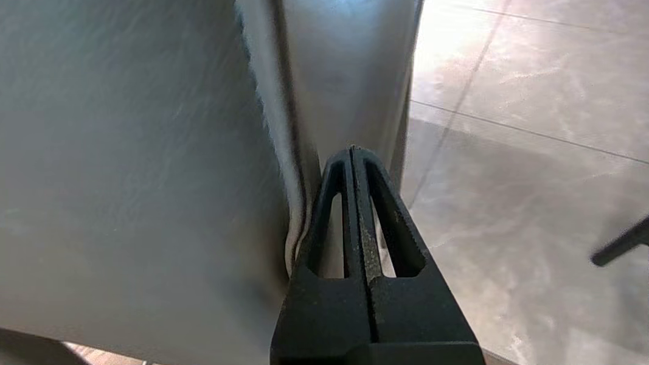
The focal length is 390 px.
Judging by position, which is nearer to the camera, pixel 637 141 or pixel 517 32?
pixel 637 141

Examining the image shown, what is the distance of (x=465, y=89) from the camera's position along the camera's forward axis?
1188 mm

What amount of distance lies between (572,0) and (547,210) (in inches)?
41.00

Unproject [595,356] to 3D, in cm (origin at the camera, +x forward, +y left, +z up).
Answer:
(70.8, -48.8, -31.2)

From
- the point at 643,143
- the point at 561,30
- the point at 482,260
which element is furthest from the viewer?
the point at 561,30

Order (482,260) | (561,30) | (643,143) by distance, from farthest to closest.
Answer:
(561,30)
(643,143)
(482,260)

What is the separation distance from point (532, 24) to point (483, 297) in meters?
1.093

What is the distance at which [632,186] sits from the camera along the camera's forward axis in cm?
93.3

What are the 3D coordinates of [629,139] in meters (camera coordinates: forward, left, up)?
(1.024, -0.802, 0.113)

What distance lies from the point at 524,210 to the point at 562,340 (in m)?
0.294

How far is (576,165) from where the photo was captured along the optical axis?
98.1 centimetres

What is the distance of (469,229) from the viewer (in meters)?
0.885

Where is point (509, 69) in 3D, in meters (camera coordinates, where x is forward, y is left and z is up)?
(1.235, -0.588, 0.360)

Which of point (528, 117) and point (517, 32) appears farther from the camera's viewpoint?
point (517, 32)

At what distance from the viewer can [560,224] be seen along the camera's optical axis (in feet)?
2.890

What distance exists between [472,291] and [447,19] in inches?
42.05

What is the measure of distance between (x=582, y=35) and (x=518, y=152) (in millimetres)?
650

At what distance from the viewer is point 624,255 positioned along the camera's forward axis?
2.708ft

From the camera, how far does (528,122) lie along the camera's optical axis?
3.552 ft

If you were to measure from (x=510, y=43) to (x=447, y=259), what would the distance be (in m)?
0.883

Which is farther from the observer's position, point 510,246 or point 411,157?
point 411,157

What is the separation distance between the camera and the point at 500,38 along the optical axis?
4.427 feet

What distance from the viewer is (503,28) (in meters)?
1.387
